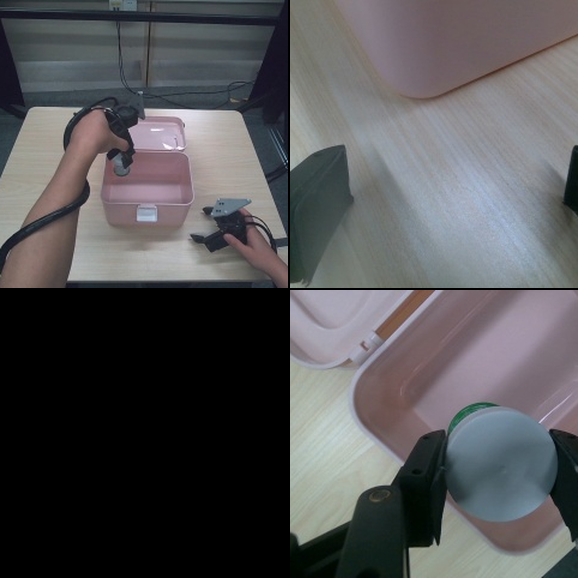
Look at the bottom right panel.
the small grey-capped jar at (500,464)_width: 3.9 cm
sensor-to-small grey-capped jar at (500,464) distance: 9.1 cm
